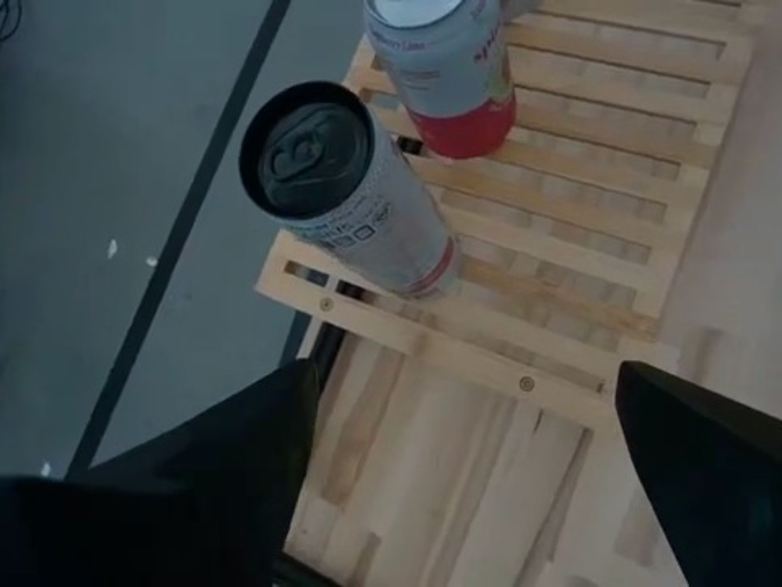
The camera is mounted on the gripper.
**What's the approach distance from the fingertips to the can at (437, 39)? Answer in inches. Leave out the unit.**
6.5

